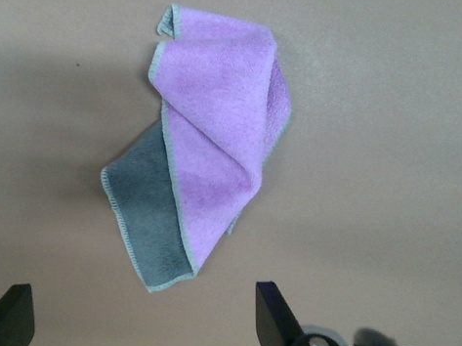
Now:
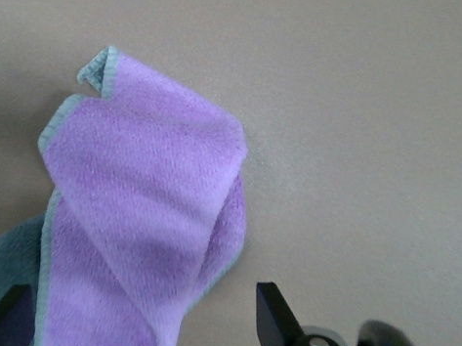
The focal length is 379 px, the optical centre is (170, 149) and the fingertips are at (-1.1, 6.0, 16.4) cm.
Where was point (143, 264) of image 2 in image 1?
[230, 130]
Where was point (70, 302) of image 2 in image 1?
[190, 171]
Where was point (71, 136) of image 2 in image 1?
[167, 66]
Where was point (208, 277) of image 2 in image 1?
[273, 135]
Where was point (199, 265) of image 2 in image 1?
[264, 126]
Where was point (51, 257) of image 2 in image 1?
[172, 146]
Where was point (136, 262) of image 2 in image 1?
[225, 130]
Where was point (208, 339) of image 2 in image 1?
[283, 178]
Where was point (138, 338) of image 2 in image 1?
[237, 182]
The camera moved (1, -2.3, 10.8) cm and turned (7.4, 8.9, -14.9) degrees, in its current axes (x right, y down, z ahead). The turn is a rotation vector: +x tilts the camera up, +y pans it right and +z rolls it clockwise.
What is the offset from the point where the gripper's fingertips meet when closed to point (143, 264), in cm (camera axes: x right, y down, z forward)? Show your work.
Same point in image 1: (230, 130)
Lens distortion: small
With the camera's turn undone = (230, 130) rotated by (-7.4, -8.9, 14.9) degrees = (168, 187)
Disparity in y = 187 - 264 = -77 px
Pixels from centre = 187 - 149 = 38 px
Depth = (focal length * move down - pixels from centre * move ahead) / disparity = (379 * (-2.3) - 38 * 10.8) / (-77) = (-871.7 - 410.4) / (-77) = -1282.1 / (-77) = 16.7 cm
Right of the camera = (x - centre x) * depth / focal length = (143 - 170) * 16.7 / 379 = -1.2 cm
Down from the camera = (y - centre y) * depth / focal length = (264 - 149) * 16.7 / 379 = 5.1 cm
From the fingertips = (right, down, depth) - fingertips = (-1.2, 5.1, 16.7) - (-1.1, 6.0, 16.4) = (-0.1, -0.9, 0.3) cm
If I closed now, would that point be between the fingertips? yes
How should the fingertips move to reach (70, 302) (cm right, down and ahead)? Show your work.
Same point in image 1: (190, 171)
Lens distortion: small
With the camera's turn undone = (190, 171) rotated by (-7.4, -8.9, 14.9) degrees = (118, 217)
Disparity in y = 217 - 302 = -85 px
Pixels from centre = 217 - 149 = 68 px
Depth = (focal length * move down - pixels from centre * move ahead) / disparity = (379 * (-2.3) - 68 * 10.8) / (-85) = (-871.7 - 734.4) / (-85) = -1606.1 / (-85) = 18.9 cm
Right of the camera = (x - centre x) * depth / focal length = (70 - 170) * 18.9 / 379 = -5.0 cm
Down from the camera = (y - centre y) * depth / focal length = (302 - 149) * 18.9 / 379 = 7.6 cm
From the fingertips = (right, down, depth) - fingertips = (-5.0, 7.6, 18.9) - (-1.1, 6.0, 16.4) = (-3.9, 1.6, 2.5) cm
If I closed now, would that point be between the fingertips? no
